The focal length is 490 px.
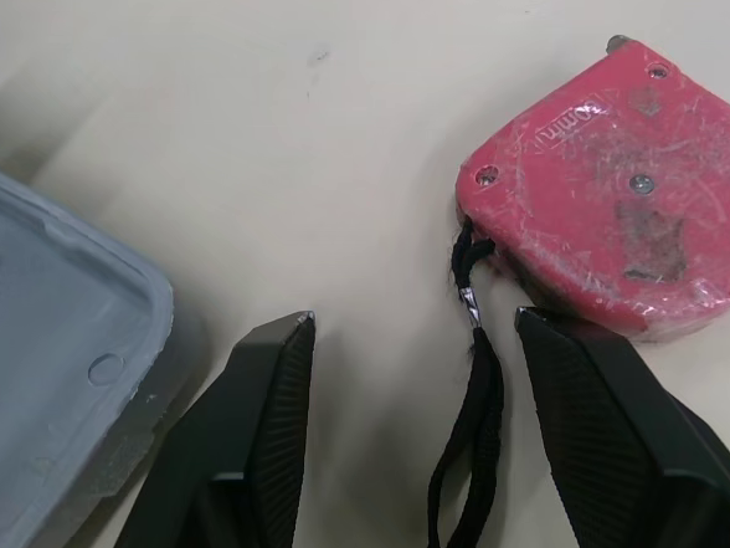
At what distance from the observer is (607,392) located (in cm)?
6.8

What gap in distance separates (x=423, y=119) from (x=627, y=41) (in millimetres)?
51

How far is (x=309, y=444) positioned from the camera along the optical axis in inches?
3.94

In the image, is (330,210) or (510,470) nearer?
(510,470)

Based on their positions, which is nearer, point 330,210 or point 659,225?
point 659,225

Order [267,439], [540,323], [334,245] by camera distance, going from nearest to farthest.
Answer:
[267,439]
[540,323]
[334,245]

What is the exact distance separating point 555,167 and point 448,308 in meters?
0.04

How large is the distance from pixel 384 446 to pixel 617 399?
0.05 meters

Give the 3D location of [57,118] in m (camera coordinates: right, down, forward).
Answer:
(-0.097, -0.049, 0.154)

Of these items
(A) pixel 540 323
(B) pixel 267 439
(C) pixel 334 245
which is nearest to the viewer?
(B) pixel 267 439

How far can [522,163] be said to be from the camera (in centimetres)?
10.2

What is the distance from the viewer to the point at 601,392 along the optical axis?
69mm

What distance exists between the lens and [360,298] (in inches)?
4.37

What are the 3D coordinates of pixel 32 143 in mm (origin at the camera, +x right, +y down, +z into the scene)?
(-102, -40, 149)

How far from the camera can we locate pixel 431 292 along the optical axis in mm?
109

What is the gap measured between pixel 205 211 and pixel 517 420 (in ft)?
0.30

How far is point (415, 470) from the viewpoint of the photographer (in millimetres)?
95

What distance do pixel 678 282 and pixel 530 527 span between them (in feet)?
0.17

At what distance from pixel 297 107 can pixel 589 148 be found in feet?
0.27

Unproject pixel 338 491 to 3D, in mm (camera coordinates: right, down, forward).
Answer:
(-5, 43, 95)

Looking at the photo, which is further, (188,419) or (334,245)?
(334,245)

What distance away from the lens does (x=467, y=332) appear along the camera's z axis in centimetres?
10.4

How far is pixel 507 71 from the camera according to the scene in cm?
13.6
